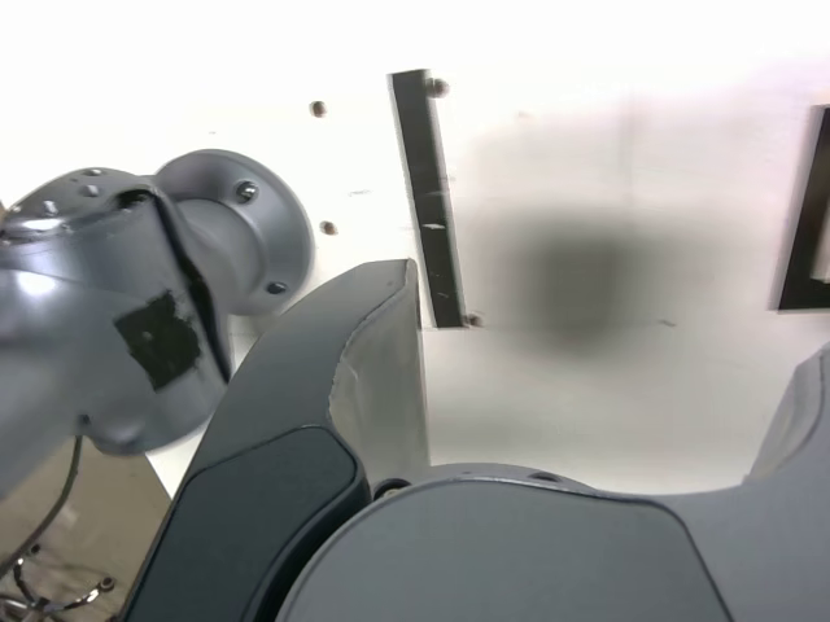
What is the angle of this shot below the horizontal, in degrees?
57°
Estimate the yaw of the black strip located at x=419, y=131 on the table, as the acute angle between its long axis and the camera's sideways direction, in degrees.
80°
